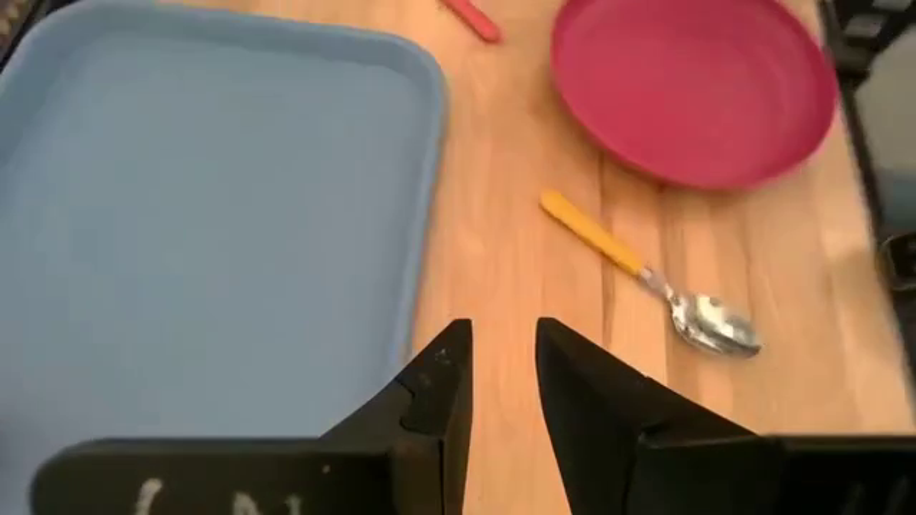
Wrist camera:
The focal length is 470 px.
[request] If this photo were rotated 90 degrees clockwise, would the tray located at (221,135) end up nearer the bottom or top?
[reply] Top
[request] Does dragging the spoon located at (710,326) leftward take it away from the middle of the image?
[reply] No
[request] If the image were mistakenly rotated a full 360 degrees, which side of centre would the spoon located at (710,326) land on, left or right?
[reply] Right
